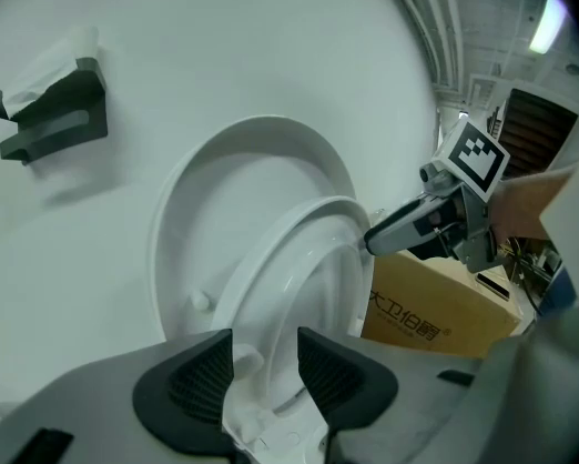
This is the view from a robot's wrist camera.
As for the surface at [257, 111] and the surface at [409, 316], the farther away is the surface at [409, 316].
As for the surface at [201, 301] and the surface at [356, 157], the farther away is the surface at [356, 157].
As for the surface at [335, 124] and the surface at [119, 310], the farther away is the surface at [335, 124].
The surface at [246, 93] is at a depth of 30.3 cm.
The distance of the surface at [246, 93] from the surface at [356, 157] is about 52.8 cm.
